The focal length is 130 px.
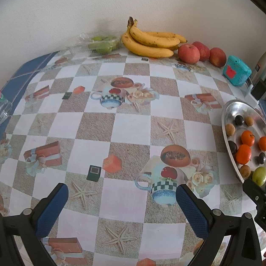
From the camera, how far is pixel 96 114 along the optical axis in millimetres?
248

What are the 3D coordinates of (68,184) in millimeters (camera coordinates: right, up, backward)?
(-103, -81, -179)

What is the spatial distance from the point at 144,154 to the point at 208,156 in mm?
120

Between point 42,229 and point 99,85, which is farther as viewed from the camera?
point 99,85

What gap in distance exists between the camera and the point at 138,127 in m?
0.233

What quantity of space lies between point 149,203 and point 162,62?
1.204ft

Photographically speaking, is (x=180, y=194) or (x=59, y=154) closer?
(x=180, y=194)

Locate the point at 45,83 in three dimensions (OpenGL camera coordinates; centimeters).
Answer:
(-25.6, 15.8, -30.6)

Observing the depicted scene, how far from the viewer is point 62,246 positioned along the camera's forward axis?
0.404 ft

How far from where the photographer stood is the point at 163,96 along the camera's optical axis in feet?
0.898

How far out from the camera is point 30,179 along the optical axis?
6.95 inches

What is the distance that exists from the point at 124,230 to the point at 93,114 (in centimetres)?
21.4

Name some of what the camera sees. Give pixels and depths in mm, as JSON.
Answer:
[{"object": "tray", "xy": [229, 109], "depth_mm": 238}]

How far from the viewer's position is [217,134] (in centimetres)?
23.1

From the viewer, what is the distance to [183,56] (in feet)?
1.111

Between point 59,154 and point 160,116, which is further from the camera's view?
point 160,116

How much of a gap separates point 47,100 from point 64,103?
62mm

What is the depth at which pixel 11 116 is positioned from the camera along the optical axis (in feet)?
0.837
